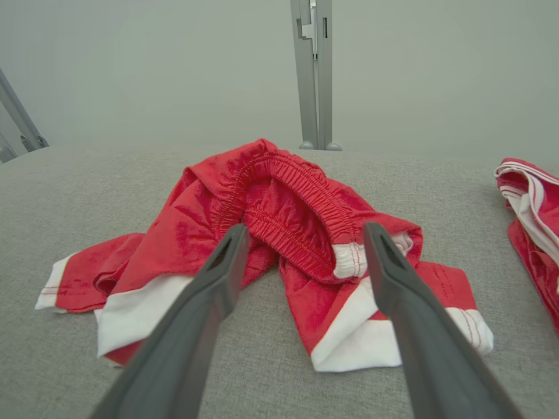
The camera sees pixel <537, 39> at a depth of 45.5 centimeters.
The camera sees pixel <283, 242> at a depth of 20.0 centimeters.
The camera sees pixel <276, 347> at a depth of 18.5 centimeters.
